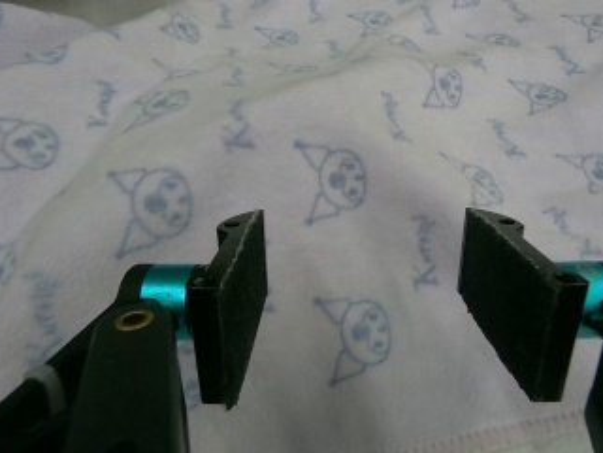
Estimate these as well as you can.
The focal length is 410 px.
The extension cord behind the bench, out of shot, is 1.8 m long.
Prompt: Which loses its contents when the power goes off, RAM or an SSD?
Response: RAM

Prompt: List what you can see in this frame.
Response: A pale fabric printed with blue cartoon faces and lettering, plus two black gripper jaws with teal metallic parts.

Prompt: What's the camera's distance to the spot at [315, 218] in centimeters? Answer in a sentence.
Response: Seen from the camera, the spot at [315, 218] lies at a depth of 16.9 cm.

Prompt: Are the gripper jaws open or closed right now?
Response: The jaws are open, with a clear gap between them.

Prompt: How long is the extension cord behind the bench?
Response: 1.8 m

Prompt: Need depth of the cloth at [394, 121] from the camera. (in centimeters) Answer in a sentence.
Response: Measured from the camera, the cloth at [394, 121] is 18.9 cm away.

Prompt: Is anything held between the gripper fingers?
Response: No, there's nothing gripped between the fingers.

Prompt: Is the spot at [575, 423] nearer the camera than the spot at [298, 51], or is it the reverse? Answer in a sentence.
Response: Out of the spot at [575, 423] and the spot at [298, 51], closest to the camera is the spot at [575, 423].

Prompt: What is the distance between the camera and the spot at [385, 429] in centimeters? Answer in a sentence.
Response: The distance between the lens and the spot at [385, 429] is 12.5 cm.

